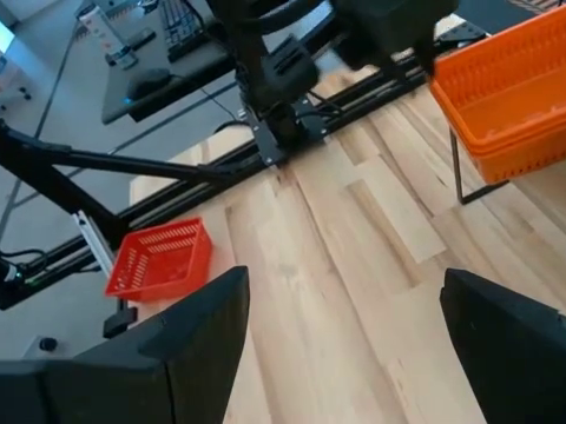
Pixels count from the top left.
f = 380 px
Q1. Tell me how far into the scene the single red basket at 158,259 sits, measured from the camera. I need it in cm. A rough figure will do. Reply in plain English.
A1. The camera is separated from the single red basket at 158,259 by 67 centimetres.

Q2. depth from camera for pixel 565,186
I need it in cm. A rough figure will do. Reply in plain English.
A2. In this image, the depth of pixel 565,186 is roughly 29 centimetres.

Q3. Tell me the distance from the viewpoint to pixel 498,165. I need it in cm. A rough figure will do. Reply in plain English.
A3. The camera is separated from pixel 498,165 by 29 centimetres.

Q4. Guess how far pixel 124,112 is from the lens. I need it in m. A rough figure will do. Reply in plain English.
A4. Pixel 124,112 is at a depth of 0.96 metres.

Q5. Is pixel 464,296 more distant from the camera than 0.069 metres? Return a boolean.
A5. true

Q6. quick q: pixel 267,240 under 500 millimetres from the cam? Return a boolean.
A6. false

